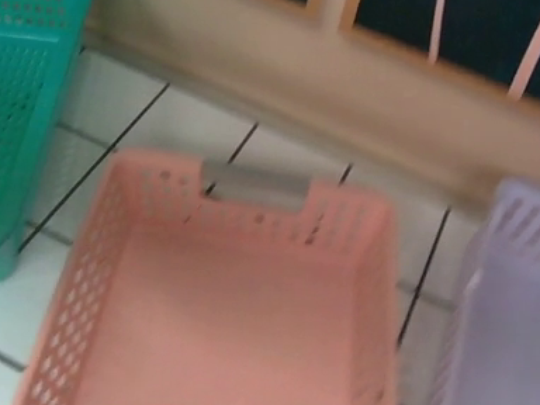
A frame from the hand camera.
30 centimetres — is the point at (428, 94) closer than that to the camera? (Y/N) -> N
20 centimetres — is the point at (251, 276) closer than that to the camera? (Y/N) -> N
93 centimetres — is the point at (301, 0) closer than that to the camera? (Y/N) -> Y
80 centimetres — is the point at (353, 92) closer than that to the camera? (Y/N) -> Y
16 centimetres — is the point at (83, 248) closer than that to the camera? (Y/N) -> N
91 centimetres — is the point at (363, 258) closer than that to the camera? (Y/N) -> Y
